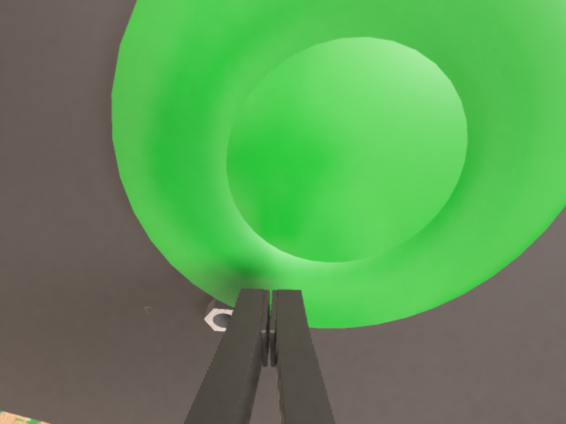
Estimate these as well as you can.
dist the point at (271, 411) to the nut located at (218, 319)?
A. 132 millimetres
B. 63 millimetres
A

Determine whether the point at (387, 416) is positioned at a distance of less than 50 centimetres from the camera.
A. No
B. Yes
B

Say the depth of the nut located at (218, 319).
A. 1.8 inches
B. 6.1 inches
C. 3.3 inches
B

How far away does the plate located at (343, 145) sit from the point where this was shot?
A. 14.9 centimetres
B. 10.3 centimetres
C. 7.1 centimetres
B

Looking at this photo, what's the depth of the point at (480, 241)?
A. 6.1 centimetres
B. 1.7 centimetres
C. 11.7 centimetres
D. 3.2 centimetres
C

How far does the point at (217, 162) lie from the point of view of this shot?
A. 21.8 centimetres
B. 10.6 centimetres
B

